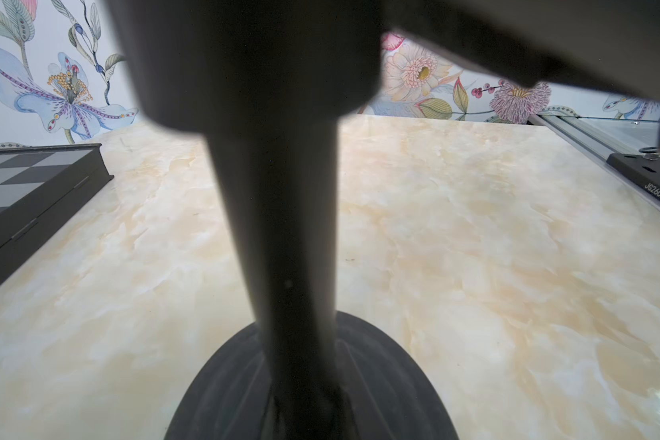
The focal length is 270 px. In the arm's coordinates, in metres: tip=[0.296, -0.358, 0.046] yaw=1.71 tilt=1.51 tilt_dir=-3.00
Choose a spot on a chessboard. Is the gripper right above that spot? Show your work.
Chessboard: at (4, 196)
Spot straight below the gripper: (310, 422)
Offset right in the picture ≈ -0.230 m
Offset up in the picture ≈ 0.122 m
Picture right, in the arm's axes = (cos(yaw), sin(yaw)) = (cos(1.71), sin(1.71)) = (-0.139, 0.990)
Picture up, in the arm's axes = (-sin(yaw), cos(yaw)) = (-0.990, -0.139)
Move = offset right × picture right + offset up × picture up = -0.230 × (-0.139, 0.990) + 0.122 × (-0.990, -0.139) = (-0.089, -0.245) m
Goal = tip + move = (0.296, -0.358) + (-0.089, -0.245) = (0.207, -0.603) m
Distance to move = √((-0.089)² + (-0.245)²) = 0.261 m
Lined up (within 0.02 m)? 0.261 ≥ 0.02, so no
